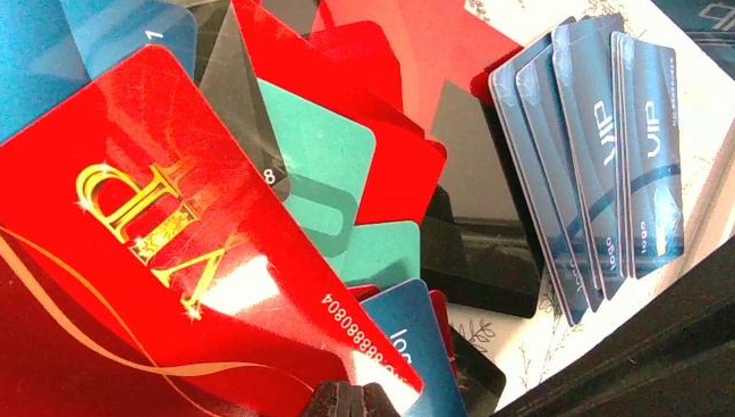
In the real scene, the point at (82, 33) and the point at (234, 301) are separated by 5 cm, point to point.
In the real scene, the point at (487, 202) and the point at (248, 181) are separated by 8 cm, point to point.
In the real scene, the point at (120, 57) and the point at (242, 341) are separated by 5 cm, point to point.
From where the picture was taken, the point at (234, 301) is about 8 cm away.
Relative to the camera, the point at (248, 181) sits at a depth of 8 cm.
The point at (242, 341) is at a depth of 8 cm.
